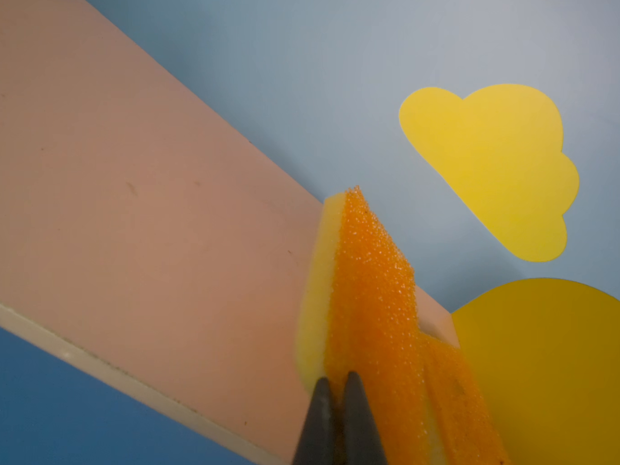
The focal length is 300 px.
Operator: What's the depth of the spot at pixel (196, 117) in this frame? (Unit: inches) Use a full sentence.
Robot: From where the picture was taken, the spot at pixel (196, 117) is about 9.6 in away.
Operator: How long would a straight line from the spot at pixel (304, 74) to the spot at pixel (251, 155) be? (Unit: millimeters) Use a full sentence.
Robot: The direct distance between the spot at pixel (304, 74) and the spot at pixel (251, 155) works out to 178 mm.
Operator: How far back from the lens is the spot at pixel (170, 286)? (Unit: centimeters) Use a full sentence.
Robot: The spot at pixel (170, 286) sits 14.9 cm from the camera.
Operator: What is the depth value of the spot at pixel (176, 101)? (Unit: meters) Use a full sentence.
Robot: The spot at pixel (176, 101) sits 0.239 m from the camera.
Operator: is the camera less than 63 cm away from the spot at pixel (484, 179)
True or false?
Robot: True.
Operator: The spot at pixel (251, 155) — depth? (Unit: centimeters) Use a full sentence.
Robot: The distance between the lens and the spot at pixel (251, 155) is 26.2 cm.
